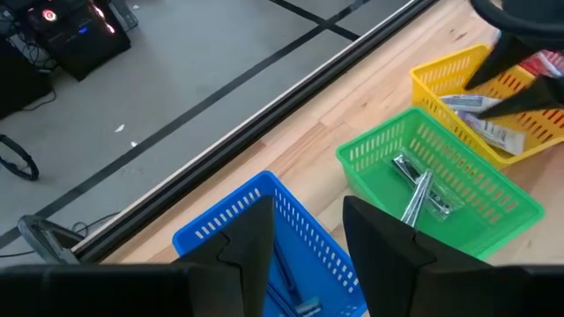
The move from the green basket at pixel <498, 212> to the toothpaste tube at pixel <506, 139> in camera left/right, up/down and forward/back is 5.4 centimeters right, 7.4 centimeters up and 6.0 centimeters forward.
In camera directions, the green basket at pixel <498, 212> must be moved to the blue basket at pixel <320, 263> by 16.8 centimeters left, 5.3 centimeters down and 1.5 centimeters forward.
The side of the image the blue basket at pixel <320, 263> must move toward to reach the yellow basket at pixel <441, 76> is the right.
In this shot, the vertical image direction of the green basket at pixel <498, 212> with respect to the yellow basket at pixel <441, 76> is down.
